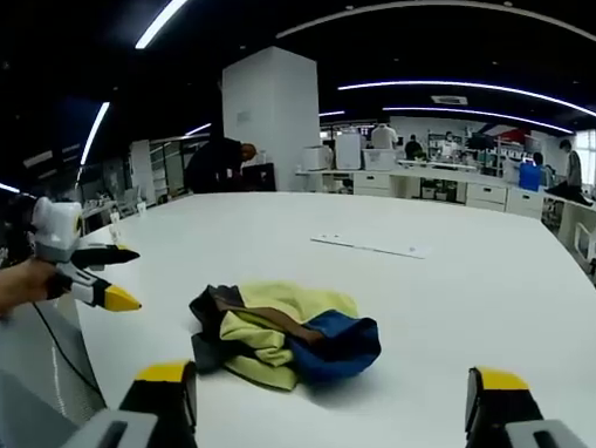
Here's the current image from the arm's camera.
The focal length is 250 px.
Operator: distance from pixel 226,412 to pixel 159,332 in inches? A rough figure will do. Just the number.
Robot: 8
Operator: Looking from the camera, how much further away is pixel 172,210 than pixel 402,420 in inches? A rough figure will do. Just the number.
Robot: 50
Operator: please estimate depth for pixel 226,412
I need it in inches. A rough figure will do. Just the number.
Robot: 7
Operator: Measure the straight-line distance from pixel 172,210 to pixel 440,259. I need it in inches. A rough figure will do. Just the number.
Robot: 58
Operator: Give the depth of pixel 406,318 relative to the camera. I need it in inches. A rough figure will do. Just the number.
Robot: 12
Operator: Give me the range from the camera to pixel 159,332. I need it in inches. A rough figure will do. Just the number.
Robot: 13
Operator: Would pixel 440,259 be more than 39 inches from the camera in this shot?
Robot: Nope
